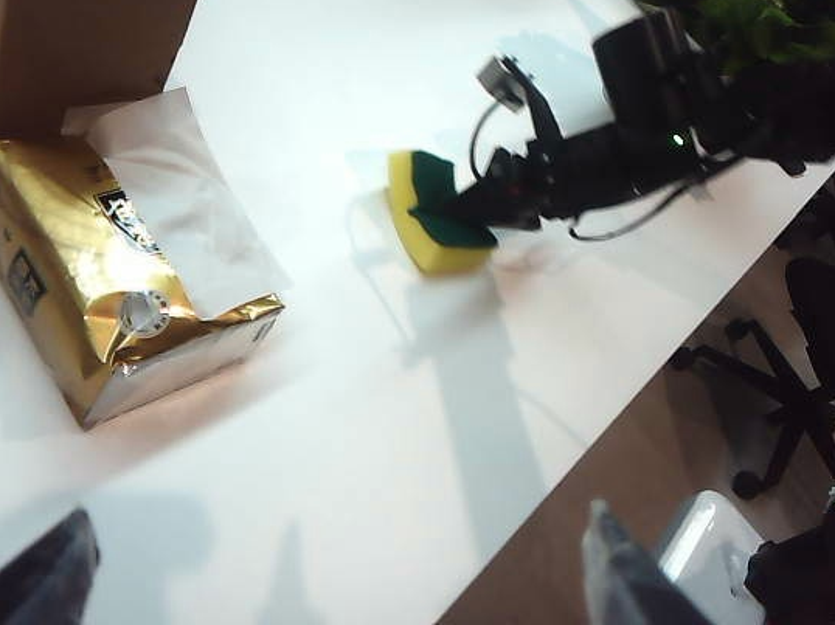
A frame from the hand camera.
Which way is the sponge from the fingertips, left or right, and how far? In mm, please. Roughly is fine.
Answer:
33mm right
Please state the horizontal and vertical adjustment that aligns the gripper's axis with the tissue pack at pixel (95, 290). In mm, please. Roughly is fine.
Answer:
133mm left; 89mm down
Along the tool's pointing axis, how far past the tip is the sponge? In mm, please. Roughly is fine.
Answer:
401mm
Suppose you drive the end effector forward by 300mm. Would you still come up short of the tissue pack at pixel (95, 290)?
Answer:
Nope
